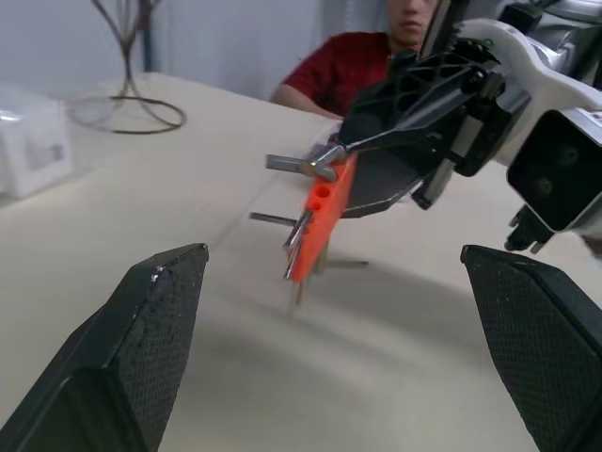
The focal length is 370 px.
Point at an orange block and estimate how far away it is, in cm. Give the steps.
Location: (329, 197)
Opposite edges: (297, 281), (342, 162)
Size in pixels = √((342 − 297)² + (281 − 162)²) = 127 px
Physical size ≈ 3.8 cm
Distance from the camera = focal length × physical size / size in pixels = 370 × 3.8 / 127 = 11.1 cm
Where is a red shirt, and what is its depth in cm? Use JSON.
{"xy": [350, 63], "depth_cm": 99.2}
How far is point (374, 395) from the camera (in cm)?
22.1
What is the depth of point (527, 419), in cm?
7.3
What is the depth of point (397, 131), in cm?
11.5
